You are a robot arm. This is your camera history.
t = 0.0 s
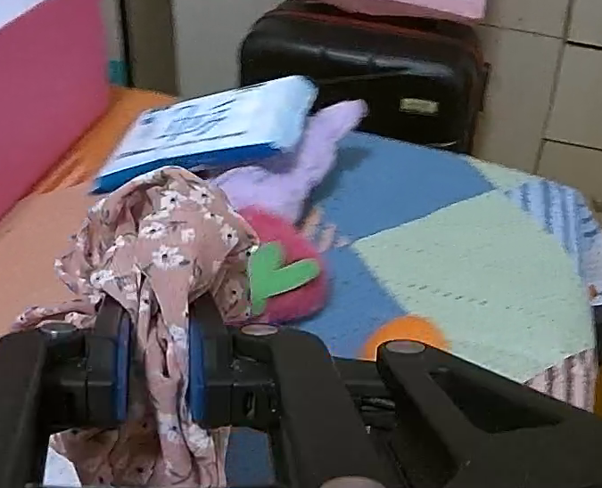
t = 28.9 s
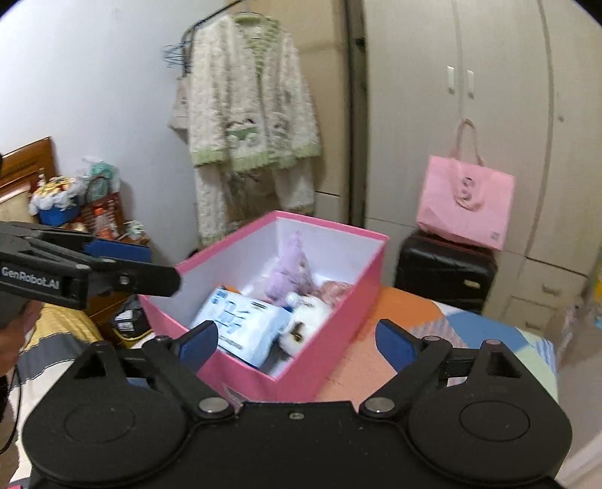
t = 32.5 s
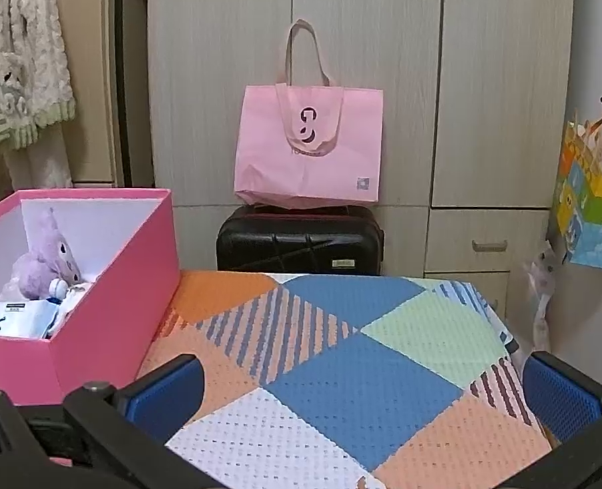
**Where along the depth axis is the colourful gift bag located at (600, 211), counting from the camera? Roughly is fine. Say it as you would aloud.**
Thirty-one inches

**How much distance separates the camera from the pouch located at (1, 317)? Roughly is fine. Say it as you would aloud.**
Fourteen inches

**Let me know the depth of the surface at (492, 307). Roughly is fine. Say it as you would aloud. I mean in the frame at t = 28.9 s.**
Thirty-nine inches

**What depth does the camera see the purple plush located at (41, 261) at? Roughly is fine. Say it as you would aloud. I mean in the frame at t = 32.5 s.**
Sixteen inches

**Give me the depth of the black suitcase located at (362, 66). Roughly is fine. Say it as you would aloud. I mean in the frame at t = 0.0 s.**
Thirty-five inches

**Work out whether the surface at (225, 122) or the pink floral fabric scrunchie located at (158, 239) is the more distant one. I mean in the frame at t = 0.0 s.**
The surface at (225, 122)

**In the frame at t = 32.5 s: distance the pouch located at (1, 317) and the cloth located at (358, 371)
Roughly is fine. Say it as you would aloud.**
Twelve inches

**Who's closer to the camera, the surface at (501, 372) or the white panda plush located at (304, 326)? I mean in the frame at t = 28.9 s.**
The surface at (501, 372)

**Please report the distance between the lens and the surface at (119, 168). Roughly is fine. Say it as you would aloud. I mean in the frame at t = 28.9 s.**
Forty-six inches

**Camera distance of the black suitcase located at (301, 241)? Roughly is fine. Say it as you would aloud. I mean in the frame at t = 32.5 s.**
Forty-one inches

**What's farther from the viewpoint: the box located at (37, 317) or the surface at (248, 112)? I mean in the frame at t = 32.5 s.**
The surface at (248, 112)

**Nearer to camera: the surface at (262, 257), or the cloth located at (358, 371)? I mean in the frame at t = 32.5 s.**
The cloth located at (358, 371)

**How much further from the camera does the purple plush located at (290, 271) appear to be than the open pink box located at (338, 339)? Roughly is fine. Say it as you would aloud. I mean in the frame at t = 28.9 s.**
Three inches

